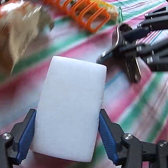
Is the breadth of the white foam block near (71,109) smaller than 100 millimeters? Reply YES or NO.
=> YES
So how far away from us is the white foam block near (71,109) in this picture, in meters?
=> Approximately 0.111 meters.
